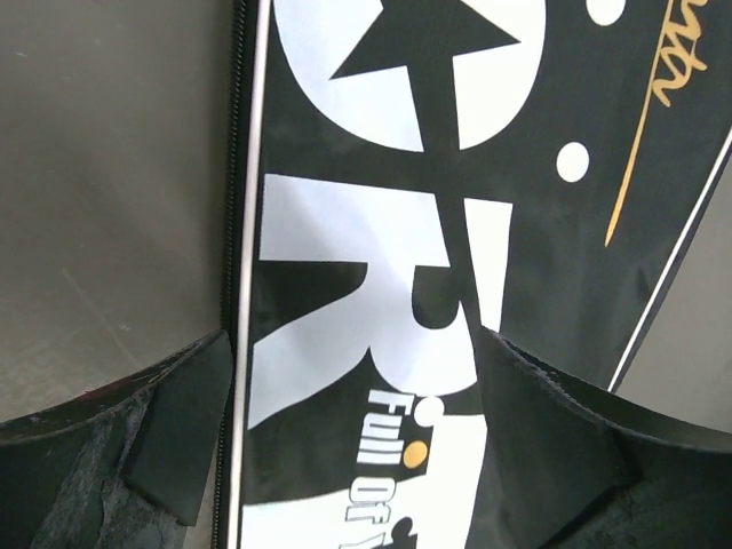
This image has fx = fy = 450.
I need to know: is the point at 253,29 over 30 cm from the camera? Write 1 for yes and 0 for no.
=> 0
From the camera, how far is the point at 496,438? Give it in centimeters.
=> 12.9
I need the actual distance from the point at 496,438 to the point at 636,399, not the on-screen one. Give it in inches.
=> 6.3
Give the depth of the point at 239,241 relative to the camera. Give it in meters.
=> 0.144
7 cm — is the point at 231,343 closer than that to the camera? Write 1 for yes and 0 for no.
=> 0
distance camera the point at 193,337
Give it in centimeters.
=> 16.8
